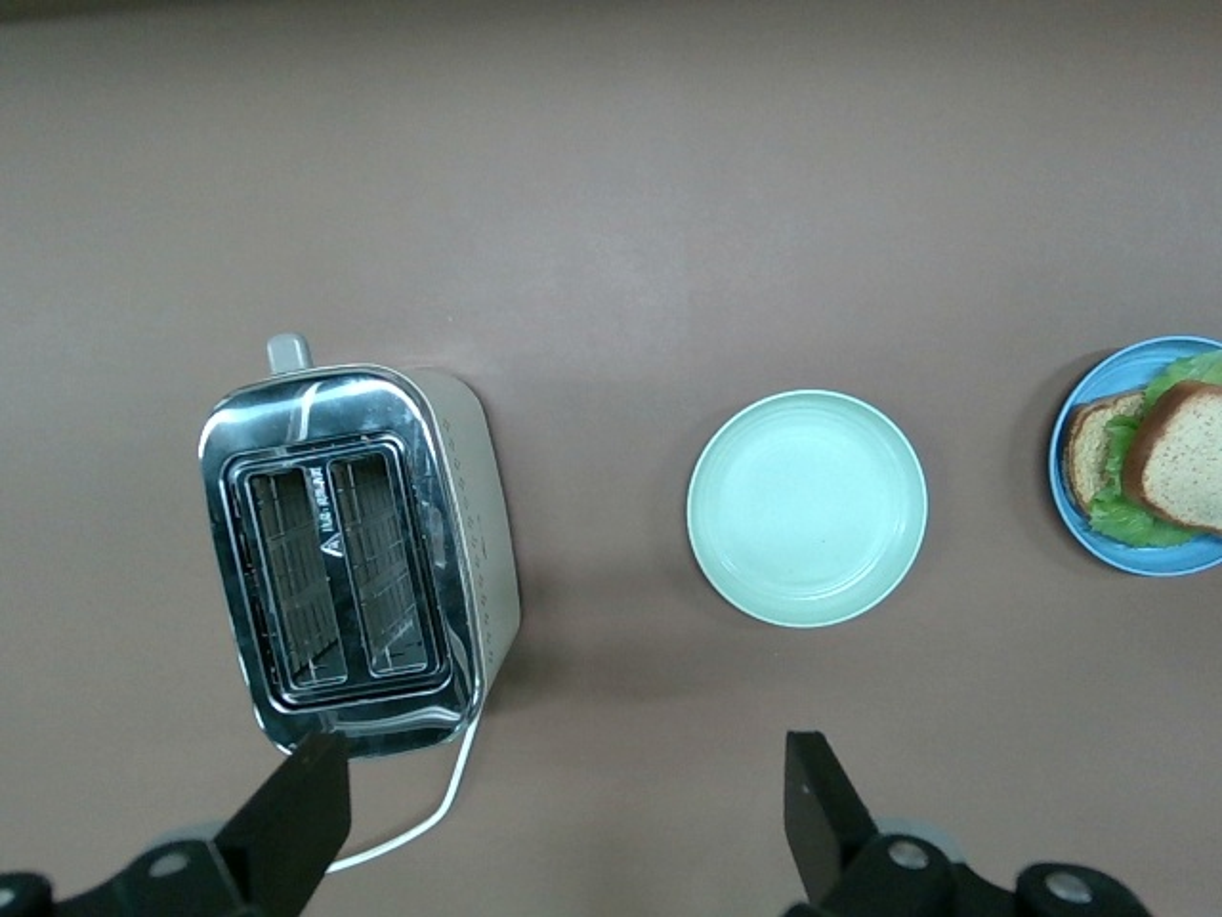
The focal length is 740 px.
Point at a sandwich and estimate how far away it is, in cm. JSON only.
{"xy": [1142, 447], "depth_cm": 56.7}
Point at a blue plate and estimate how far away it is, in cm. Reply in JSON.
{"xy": [1131, 367], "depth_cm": 60.5}
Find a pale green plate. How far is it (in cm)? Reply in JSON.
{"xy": [808, 505], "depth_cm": 62.3}
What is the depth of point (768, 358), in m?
0.615
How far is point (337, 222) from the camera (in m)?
0.608
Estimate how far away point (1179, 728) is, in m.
0.644
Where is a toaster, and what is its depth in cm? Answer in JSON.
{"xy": [358, 516], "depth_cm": 47.1}
